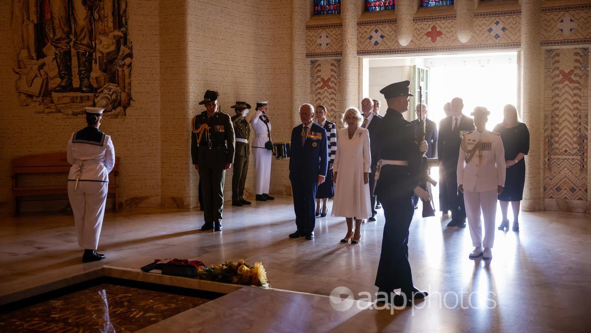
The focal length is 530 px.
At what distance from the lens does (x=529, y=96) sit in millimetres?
9945

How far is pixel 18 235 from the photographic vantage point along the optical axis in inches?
301

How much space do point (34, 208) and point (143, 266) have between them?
508 cm

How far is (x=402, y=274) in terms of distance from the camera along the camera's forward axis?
442 centimetres

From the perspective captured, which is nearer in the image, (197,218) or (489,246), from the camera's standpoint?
(489,246)

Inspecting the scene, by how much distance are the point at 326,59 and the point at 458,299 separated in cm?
832

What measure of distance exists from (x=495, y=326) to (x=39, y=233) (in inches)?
260

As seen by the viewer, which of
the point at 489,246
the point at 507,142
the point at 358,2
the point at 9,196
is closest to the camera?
the point at 489,246

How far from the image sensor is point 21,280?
17.4ft

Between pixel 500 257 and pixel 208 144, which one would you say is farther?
pixel 208 144

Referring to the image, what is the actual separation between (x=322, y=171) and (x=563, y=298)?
3500 millimetres

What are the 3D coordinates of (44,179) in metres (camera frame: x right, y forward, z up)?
(-4.67, 9.80, -0.24)

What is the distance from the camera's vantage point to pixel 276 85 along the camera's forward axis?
39.5 feet

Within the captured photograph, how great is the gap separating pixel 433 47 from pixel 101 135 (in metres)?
7.42

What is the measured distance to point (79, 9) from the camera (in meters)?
9.93

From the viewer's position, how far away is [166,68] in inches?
400

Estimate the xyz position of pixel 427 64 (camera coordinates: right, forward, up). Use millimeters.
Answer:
(3858, 15414, 2966)

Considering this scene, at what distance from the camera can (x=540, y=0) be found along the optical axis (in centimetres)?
995

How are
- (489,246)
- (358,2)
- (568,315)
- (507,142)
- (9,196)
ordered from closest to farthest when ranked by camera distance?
(568,315), (489,246), (507,142), (9,196), (358,2)

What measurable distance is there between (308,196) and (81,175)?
9.57 ft

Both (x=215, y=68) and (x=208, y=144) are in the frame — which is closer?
(x=208, y=144)

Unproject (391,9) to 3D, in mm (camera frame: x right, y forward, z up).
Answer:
(2140, 11766, 3502)

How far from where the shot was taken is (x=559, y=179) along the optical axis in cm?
1004
